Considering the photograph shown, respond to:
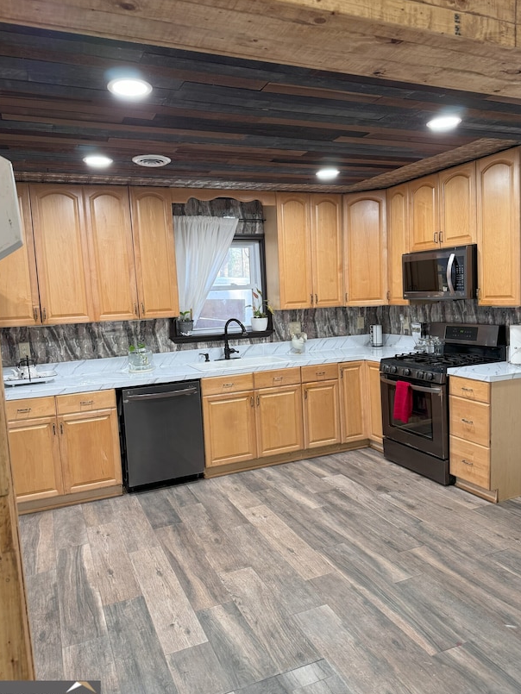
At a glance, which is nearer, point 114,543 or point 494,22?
point 494,22

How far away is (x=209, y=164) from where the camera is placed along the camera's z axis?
11.3 ft

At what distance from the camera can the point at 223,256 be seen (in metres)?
4.60

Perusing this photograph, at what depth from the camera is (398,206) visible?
4.38 meters

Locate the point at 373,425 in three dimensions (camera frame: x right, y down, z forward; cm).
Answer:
(101, 70, 456)

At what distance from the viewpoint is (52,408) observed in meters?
3.59

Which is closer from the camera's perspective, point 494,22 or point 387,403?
point 494,22

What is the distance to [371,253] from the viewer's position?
4649 mm

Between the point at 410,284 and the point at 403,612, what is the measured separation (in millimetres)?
2694

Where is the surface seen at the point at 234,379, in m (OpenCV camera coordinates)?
(-0.21, 0.26, 4.10)

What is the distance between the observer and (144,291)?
410 centimetres

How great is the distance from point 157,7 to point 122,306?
3074mm

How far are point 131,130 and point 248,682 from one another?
258cm

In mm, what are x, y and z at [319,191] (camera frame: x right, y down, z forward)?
(527, -1382, 4568)

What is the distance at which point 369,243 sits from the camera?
465 centimetres

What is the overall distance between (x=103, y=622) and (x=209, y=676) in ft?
2.15

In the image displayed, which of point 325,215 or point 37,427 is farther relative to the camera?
point 325,215

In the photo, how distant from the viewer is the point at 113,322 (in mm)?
4282

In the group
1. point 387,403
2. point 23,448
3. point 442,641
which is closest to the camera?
point 442,641

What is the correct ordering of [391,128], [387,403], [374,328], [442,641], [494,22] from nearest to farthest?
[494,22]
[442,641]
[391,128]
[387,403]
[374,328]

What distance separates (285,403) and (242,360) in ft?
1.81

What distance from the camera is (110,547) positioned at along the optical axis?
122 inches

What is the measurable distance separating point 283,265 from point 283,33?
3.28 metres
